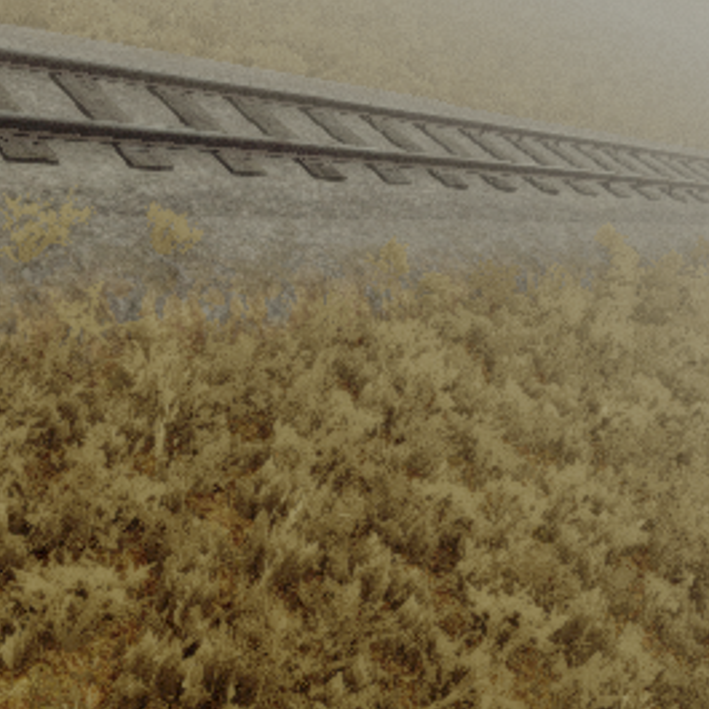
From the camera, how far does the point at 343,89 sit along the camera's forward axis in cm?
1371

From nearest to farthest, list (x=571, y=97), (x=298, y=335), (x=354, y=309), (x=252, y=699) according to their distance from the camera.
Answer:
(x=252, y=699)
(x=298, y=335)
(x=354, y=309)
(x=571, y=97)

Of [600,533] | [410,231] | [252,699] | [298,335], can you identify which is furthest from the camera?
[410,231]

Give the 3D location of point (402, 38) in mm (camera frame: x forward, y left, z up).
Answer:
(19372, -1135, 7434)

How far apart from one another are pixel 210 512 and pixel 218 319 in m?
1.93

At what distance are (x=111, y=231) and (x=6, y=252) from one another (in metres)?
1.16

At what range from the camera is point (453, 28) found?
76.8ft

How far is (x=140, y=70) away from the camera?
990 cm

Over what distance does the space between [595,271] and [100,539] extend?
797 centimetres

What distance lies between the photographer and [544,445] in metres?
8.23

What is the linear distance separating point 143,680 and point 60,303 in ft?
8.84

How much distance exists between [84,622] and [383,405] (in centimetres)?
313

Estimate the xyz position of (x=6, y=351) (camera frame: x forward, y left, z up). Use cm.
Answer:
(651, 232, 8)

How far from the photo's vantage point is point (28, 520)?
16.9ft

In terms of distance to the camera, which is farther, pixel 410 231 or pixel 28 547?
pixel 410 231

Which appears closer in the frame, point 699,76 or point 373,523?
point 373,523

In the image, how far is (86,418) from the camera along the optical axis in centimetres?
635

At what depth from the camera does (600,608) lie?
19.7ft

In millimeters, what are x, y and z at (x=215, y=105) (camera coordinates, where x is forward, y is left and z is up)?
(10518, 1635, 3060)

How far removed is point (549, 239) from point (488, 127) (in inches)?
135

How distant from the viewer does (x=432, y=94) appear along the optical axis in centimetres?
1600

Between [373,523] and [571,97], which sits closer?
[373,523]

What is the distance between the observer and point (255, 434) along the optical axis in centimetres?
701
